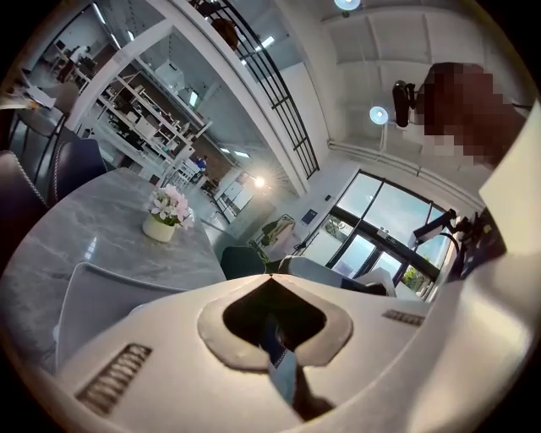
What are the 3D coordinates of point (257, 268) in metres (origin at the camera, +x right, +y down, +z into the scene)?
(-0.081, 0.370, 0.826)

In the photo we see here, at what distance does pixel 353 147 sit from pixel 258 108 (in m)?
3.369

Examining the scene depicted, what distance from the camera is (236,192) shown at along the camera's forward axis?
5671 millimetres

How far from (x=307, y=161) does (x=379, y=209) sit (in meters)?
2.644

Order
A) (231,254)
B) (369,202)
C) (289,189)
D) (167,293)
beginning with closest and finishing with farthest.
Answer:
(167,293), (231,254), (369,202), (289,189)

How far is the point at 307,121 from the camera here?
3.172 m

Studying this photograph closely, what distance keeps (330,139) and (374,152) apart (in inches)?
65.65

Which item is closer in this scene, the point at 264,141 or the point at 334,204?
the point at 264,141

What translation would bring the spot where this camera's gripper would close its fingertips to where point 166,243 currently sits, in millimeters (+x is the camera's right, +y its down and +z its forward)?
(-429, 66, 323)

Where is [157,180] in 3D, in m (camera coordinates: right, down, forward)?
(-2.006, -0.600, 1.834)

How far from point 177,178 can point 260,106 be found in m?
3.618

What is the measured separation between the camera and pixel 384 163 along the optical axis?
3.048 meters

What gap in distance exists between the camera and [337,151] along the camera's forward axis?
14.248 ft

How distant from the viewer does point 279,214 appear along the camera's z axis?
4.289 meters

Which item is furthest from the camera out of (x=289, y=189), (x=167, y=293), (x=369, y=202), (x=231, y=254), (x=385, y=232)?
(x=289, y=189)

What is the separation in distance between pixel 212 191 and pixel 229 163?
1.698 metres

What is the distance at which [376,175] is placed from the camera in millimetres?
3392

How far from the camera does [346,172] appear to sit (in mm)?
3852

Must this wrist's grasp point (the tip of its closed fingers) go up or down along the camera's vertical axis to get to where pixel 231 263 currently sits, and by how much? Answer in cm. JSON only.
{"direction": "down", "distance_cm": 31.4}

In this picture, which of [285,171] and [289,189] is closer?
[285,171]

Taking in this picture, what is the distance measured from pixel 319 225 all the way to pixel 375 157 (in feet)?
9.308

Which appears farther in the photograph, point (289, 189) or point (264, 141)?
point (289, 189)

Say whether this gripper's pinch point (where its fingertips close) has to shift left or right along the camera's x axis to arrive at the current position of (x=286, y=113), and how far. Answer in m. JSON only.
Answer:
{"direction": "right", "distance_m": 0.404}

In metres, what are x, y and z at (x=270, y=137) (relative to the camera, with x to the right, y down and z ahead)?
(0.015, -1.697, 2.593)

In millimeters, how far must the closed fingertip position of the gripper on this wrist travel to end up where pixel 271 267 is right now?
3258

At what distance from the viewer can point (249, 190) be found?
550.4 cm

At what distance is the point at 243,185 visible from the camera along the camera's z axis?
5820 millimetres
